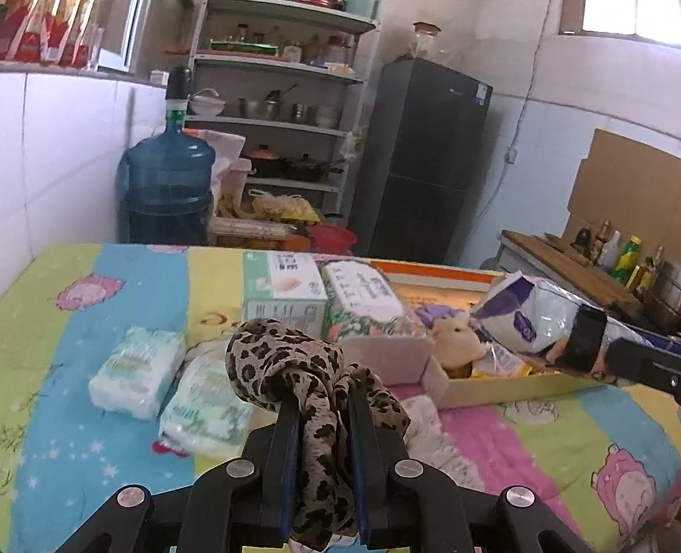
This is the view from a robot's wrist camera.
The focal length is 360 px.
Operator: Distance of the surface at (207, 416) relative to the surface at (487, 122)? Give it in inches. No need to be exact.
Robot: It comes to 99 in.
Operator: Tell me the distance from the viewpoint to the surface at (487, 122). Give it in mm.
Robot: About 2165 mm from the camera.
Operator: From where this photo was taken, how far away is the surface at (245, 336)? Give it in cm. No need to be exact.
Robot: 14 cm, roughly.
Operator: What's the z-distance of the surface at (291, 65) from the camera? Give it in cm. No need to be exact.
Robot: That's 175 cm.
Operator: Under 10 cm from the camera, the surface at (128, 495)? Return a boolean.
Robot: true
